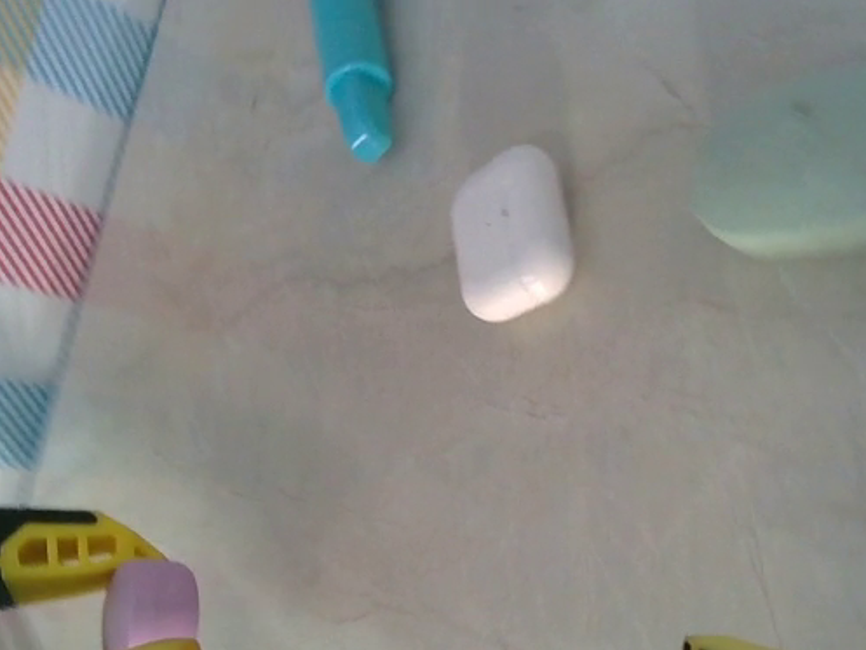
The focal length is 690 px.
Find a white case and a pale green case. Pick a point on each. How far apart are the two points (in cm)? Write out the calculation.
White case: at (513, 234), depth ≈ 23.2 cm
Pale green case: at (826, 161), depth ≈ 16.0 cm
Gap across the image ≈ 6.5 cm
Depth gap = 23.2 - 16.0 = 7.2 cm
Distance = √(gap across the image² + depth gap²) = √(6.5² + 7.2²) = 9.7 cm
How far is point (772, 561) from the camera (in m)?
0.179
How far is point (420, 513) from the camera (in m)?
0.272
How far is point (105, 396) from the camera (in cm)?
52.6
